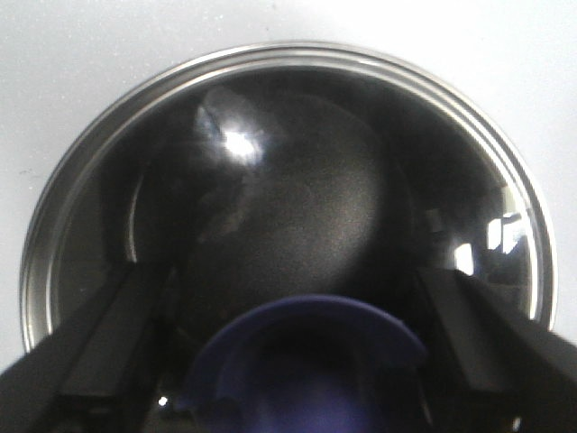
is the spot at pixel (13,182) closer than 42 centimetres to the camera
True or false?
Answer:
True.
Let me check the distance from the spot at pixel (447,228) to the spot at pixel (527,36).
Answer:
10.1 centimetres.
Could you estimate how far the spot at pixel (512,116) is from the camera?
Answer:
21.8 centimetres.
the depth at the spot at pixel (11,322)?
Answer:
22.2 centimetres.
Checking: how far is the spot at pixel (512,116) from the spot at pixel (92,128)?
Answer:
18.9 centimetres.
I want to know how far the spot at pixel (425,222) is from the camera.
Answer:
19.8 centimetres.
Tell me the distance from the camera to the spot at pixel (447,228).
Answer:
19.1 centimetres.
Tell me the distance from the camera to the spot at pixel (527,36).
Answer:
21.0 centimetres.
